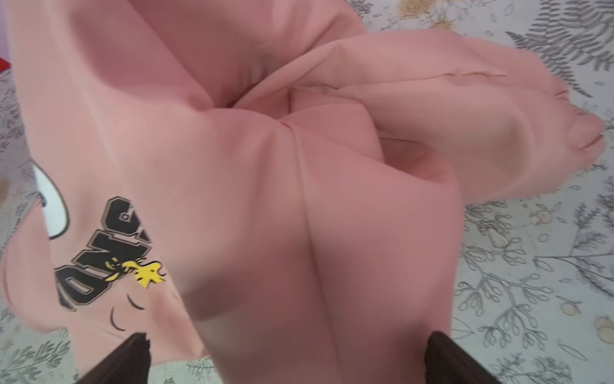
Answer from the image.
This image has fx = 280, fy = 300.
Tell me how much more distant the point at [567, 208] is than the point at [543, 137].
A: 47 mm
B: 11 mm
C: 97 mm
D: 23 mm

A

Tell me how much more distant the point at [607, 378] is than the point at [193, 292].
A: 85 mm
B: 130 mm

A

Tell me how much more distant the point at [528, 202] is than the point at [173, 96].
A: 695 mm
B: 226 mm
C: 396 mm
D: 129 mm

D

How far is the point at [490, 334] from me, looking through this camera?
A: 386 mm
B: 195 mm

B

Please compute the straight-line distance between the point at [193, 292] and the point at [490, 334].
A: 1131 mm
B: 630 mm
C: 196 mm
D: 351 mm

C

